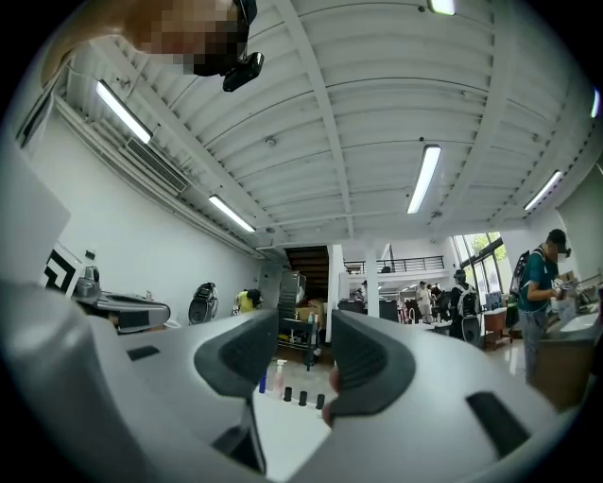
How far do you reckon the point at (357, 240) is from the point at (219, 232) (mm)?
around 3279 millimetres

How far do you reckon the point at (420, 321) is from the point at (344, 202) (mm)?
around 2765 millimetres

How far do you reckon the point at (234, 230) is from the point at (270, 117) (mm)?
around 3065 millimetres

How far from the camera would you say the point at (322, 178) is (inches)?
around 79.8 inches

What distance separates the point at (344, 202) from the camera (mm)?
around 2227 millimetres

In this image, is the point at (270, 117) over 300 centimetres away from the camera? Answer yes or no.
no

